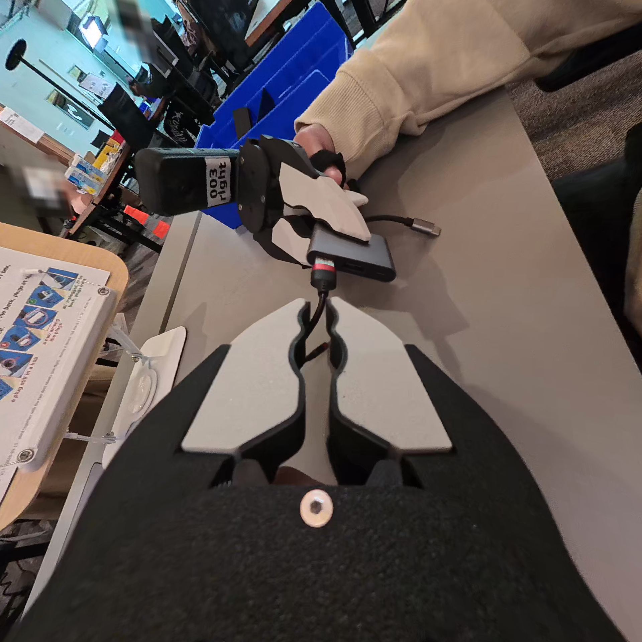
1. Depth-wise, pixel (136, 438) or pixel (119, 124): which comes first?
Pixel (136, 438)
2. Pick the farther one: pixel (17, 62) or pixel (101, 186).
Pixel (17, 62)
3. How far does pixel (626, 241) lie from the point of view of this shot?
27 cm
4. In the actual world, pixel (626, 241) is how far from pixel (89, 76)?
482 cm
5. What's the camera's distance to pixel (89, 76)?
303 cm
